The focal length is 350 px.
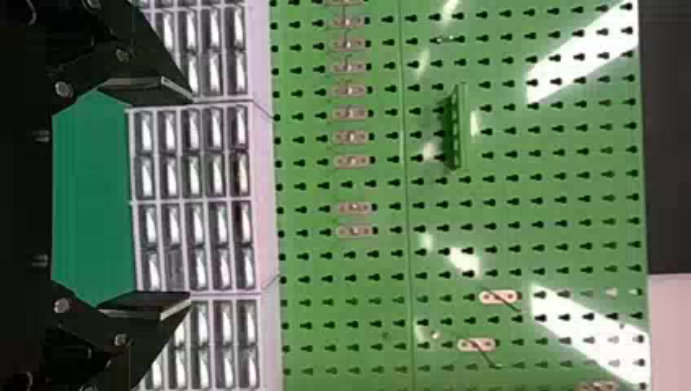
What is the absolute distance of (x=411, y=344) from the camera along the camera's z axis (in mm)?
750

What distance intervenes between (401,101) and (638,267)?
0.608m

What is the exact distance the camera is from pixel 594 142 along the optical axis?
73.3 centimetres

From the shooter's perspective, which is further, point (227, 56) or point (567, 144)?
point (567, 144)

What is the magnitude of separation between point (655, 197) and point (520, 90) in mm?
409

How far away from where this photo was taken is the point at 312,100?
0.756m

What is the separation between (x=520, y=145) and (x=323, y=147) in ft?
1.368

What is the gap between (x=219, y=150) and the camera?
597 mm

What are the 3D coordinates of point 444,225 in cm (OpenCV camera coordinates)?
(20.8, 5.8, 75.5)

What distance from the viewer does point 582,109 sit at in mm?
735

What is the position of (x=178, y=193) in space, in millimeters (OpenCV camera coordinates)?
(-290, -10, 604)

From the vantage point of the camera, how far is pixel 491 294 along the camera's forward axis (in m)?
0.743

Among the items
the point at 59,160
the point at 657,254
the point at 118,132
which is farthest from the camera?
the point at 657,254

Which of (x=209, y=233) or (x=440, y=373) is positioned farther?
(x=440, y=373)

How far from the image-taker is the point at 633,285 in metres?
0.729

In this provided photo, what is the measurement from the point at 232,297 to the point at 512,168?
2.001 ft

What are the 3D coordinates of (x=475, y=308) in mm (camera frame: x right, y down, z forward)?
(272, 234, 745)

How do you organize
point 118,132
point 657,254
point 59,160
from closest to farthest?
point 59,160, point 118,132, point 657,254

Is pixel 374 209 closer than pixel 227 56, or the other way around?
pixel 227 56

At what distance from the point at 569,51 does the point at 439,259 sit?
1.706 feet

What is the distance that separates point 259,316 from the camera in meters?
0.609

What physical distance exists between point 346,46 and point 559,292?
69.2 cm

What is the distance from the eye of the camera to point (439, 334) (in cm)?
74.8
